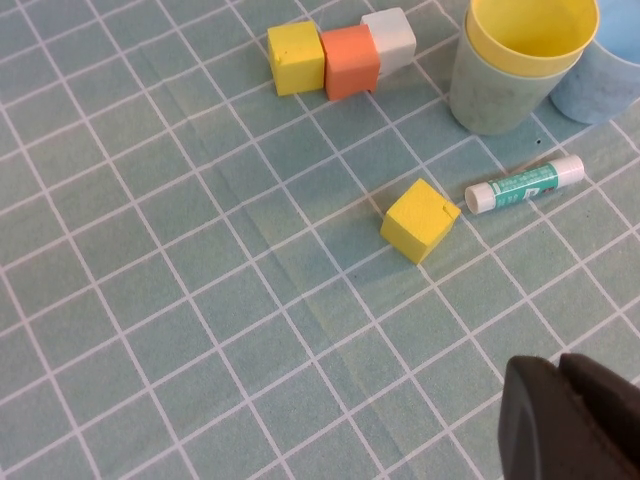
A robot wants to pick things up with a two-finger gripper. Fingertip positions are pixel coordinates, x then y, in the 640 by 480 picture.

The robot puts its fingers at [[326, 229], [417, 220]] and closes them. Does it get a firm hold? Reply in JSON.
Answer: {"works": false, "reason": "finger_hits_object"}

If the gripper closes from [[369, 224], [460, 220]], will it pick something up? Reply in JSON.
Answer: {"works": true}

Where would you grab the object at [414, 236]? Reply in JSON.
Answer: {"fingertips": [[384, 201], [448, 256]]}

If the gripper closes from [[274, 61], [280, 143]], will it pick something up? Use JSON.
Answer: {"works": false, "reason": "finger_hits_object"}

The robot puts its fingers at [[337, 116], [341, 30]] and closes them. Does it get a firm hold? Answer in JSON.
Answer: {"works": true}

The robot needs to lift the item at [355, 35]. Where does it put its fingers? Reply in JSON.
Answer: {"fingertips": [[319, 111], [321, 30]]}

